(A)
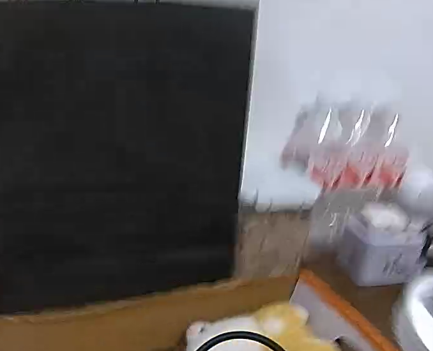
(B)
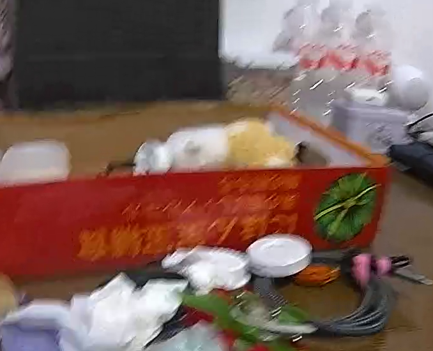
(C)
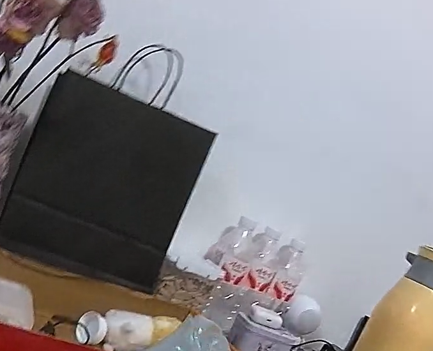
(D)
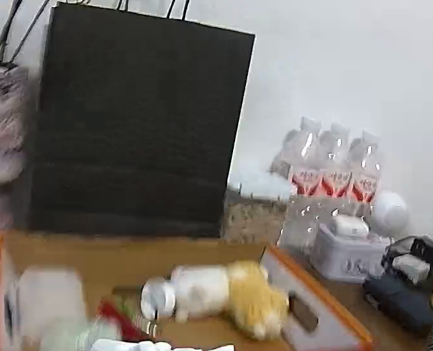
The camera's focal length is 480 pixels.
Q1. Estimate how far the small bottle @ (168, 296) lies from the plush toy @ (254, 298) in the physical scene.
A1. 0.092 metres.

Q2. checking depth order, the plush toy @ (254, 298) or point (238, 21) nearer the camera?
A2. The plush toy @ (254, 298).

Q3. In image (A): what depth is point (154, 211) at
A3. 0.478 metres.

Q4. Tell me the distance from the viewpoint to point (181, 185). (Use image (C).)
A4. 0.719 metres.

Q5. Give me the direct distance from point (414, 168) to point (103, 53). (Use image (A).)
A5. 0.506 metres.

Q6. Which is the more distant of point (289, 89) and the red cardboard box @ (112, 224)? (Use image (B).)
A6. Point (289, 89).

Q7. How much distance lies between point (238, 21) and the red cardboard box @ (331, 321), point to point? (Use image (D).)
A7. 0.453 metres.

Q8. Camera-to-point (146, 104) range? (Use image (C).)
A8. 0.701 metres.

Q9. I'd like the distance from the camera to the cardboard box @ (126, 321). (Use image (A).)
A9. 0.395 metres.

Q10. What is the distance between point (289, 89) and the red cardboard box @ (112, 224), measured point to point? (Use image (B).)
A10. 0.414 metres.

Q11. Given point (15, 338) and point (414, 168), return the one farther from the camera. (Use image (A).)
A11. Point (414, 168).

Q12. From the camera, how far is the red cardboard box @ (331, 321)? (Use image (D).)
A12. 0.454 metres.

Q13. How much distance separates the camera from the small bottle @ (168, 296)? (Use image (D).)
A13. 0.485 metres.

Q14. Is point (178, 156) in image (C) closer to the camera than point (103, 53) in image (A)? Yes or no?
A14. No.

